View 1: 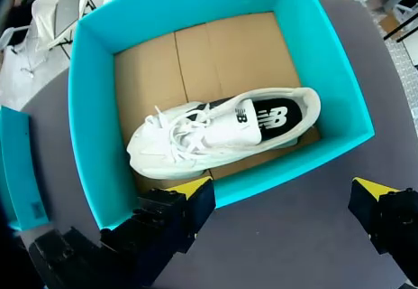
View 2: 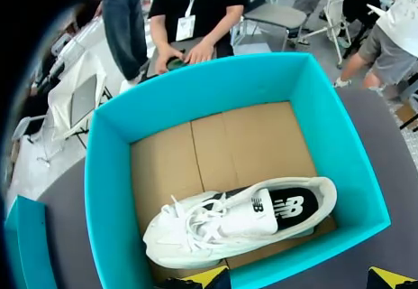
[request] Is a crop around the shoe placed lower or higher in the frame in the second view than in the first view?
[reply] lower
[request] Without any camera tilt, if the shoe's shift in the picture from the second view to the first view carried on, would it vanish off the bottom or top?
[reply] top
